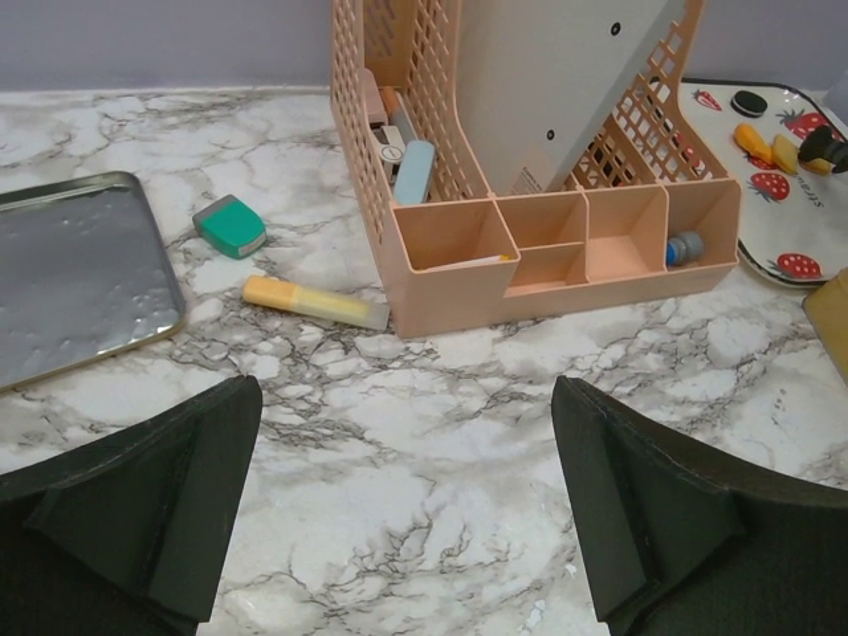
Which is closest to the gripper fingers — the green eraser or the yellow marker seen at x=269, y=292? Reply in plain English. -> The closer one is the yellow marker.
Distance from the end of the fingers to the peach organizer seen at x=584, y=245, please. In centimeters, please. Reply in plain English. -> Around 32.5 centimeters to the peach organizer.
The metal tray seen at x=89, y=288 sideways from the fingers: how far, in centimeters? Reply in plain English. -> I'd say 26.2 centimeters left.
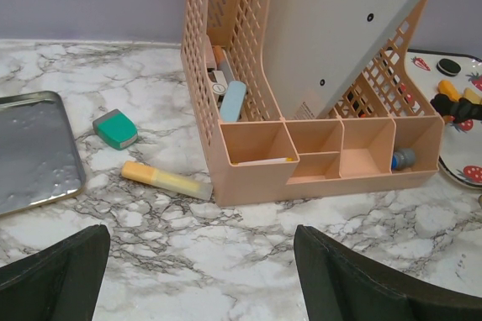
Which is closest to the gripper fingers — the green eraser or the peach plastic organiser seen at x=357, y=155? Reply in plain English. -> The closer one is the green eraser.
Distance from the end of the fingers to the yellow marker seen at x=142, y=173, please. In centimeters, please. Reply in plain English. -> Around 28.5 centimeters to the yellow marker seen at x=142, y=173.
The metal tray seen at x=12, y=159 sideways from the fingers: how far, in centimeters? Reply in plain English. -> I'd say 25.2 centimeters left.
